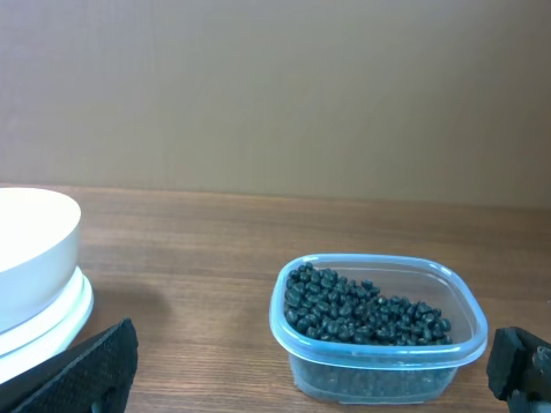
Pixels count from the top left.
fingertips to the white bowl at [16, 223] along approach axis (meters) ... 0.24
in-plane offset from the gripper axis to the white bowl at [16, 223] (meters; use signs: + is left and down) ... +0.29, +0.09
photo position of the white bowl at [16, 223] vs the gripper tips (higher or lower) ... higher
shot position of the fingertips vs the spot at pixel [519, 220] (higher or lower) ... lower
